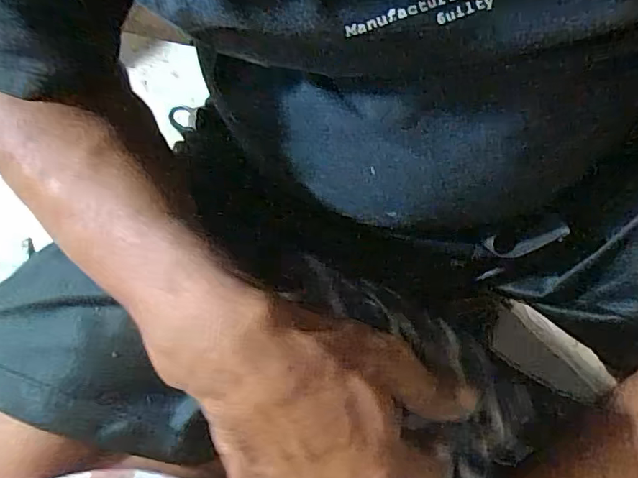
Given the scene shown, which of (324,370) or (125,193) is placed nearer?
(324,370)

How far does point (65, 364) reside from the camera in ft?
1.12

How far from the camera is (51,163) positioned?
0.28 metres

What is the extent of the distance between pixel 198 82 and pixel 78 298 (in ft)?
1.57

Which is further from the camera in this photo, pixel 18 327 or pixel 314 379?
pixel 18 327

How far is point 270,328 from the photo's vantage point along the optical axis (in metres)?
0.22

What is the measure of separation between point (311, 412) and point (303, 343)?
2.9 cm

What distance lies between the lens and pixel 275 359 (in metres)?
0.22

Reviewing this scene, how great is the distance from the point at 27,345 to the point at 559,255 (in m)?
0.37

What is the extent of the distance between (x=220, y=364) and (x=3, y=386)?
7.56 inches

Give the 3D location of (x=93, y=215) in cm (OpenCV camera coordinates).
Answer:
(-11.1, -1.1, 26.6)

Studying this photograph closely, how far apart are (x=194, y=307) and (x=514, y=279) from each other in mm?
278

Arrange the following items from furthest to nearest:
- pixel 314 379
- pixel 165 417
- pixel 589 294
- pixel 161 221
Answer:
pixel 589 294, pixel 165 417, pixel 161 221, pixel 314 379

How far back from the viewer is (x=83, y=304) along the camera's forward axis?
35.9 centimetres

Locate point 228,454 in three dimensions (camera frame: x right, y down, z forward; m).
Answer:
(-0.042, 0.102, 0.240)

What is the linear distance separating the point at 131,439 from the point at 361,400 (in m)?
0.18

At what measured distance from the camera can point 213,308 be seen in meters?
0.22

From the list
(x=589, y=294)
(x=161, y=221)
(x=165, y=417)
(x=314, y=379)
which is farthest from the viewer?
(x=589, y=294)

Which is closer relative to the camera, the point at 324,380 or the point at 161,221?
the point at 324,380

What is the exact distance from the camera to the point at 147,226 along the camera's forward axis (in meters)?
0.25

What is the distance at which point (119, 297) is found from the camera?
0.877 feet

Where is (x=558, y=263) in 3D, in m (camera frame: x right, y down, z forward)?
(0.182, 0.019, 0.381)

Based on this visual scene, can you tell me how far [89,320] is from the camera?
35.4cm
